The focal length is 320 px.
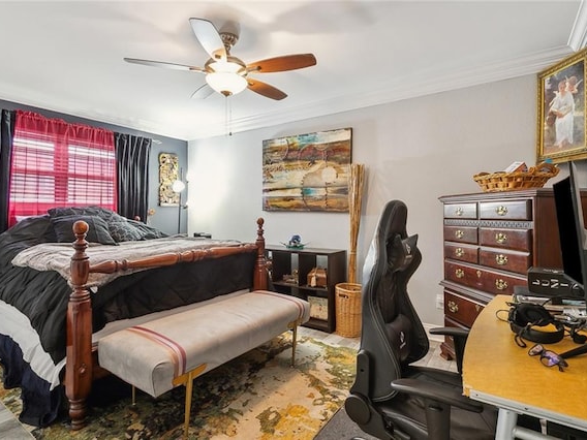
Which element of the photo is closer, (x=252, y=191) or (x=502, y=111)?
(x=502, y=111)

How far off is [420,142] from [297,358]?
92.1 inches

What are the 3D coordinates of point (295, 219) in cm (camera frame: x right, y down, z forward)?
(2, -1, 400)

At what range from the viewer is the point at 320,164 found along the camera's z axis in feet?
12.2

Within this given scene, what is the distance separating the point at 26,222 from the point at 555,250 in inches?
169

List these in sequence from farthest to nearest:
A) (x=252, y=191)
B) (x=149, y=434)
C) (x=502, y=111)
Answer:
(x=252, y=191), (x=502, y=111), (x=149, y=434)

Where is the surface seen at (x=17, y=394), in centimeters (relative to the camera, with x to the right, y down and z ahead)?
(-181, 114, 207)

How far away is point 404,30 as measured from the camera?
224 cm

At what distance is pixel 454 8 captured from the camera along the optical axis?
2.00 m

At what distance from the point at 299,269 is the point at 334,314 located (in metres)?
0.61

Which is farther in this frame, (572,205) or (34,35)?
(34,35)

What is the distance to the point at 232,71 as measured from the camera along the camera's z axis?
2255 mm

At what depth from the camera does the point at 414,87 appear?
3082 millimetres

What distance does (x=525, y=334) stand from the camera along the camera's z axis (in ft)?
3.79

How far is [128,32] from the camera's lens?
2266 millimetres

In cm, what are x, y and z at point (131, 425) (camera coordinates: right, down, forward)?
(-92, 117, 180)

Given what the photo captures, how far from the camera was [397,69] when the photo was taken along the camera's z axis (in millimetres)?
2870

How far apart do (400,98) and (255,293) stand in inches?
94.3

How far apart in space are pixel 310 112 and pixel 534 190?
8.28 ft

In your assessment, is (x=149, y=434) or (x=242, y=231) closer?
(x=149, y=434)

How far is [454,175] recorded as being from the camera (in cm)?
294

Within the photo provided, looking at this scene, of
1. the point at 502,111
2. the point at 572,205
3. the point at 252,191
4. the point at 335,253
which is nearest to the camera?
the point at 572,205

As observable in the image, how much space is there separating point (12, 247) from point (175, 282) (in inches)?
63.9
